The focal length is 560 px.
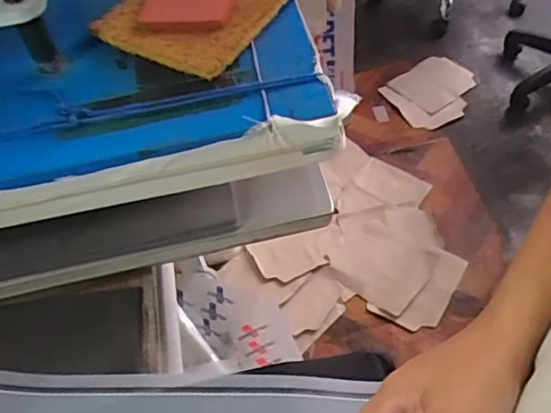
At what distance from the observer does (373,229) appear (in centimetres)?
163.2

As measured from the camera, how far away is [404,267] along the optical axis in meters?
1.54

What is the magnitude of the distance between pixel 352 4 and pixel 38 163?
129.4cm

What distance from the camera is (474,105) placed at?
2.01 meters

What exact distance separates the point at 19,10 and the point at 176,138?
15.6 centimetres

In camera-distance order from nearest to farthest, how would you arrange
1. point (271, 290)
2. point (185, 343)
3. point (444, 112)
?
1. point (185, 343)
2. point (271, 290)
3. point (444, 112)

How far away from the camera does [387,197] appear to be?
5.602ft

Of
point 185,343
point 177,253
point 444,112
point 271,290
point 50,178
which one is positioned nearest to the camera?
point 50,178

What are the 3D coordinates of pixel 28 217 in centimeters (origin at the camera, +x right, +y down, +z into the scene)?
(-19.7, 1.0, 46.6)

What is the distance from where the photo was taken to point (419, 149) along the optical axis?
6.118ft

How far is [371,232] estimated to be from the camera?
64.01 inches

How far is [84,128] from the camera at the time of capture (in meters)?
0.45

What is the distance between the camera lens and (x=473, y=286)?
149.2cm

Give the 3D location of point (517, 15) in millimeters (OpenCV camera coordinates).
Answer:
(1011, -792, 2294)

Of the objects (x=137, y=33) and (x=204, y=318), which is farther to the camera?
(x=204, y=318)

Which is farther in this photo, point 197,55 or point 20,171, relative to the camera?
point 197,55

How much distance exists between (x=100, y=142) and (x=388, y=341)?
113.9 centimetres

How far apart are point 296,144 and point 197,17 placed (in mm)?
156

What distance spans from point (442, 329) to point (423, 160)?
24.48 inches

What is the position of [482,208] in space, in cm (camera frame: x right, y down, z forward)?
(63.6, 0.7, 167.2)

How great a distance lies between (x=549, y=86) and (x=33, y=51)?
1.95 meters

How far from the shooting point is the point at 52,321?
25.15 inches

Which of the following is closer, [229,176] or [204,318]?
[229,176]
